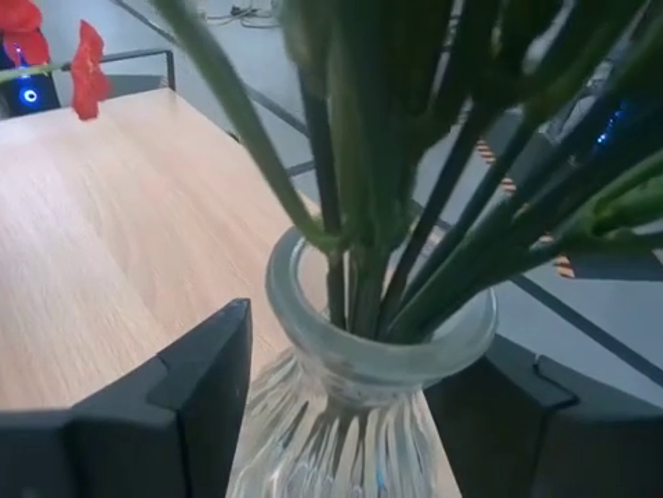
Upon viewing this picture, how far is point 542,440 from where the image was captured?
0.209 feet

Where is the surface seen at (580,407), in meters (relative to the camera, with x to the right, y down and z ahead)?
(0.033, 0.021, 0.062)

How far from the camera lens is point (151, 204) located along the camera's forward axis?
0.236m

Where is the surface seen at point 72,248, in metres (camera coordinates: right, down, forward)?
(-0.125, 0.000, 0.204)

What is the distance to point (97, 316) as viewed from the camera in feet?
0.582

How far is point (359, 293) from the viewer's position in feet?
0.240

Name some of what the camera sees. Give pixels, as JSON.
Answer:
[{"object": "ribbed clear glass vase", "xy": [365, 374]}]

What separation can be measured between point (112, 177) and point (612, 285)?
2142 mm

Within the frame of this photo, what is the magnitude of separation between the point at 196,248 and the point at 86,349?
70 millimetres

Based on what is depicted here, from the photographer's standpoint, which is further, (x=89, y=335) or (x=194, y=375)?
(x=89, y=335)

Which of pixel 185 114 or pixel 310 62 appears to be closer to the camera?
pixel 310 62

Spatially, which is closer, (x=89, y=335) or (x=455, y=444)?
(x=455, y=444)

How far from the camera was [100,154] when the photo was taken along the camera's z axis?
0.267 metres

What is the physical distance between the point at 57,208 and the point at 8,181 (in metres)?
0.043

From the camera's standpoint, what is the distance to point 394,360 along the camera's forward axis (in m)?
0.074

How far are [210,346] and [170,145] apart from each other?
24.1 centimetres

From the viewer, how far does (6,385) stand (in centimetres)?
15.0

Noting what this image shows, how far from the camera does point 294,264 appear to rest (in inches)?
3.22
